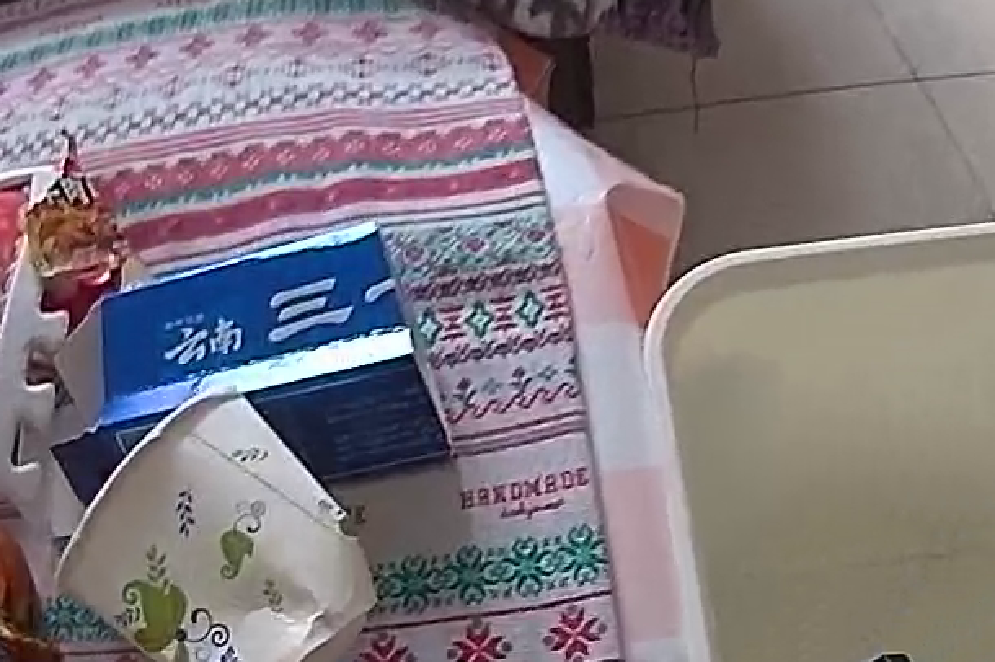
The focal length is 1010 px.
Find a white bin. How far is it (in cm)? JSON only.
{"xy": [971, 450], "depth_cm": 43.1}
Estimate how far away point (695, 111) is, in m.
0.741
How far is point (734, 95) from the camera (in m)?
0.745
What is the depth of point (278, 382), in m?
0.304
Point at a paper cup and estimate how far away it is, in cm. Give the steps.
Pixel: (209, 553)
Edge pixels: (157, 660), (303, 464)
Size in the image = √((303 - 157)² + (660 - 464)²) = 244 px
True size ≈ 6.9 cm
Depth = focal length × true size / size in the image = 1010 × 6.9 / 244 = 28.6 cm
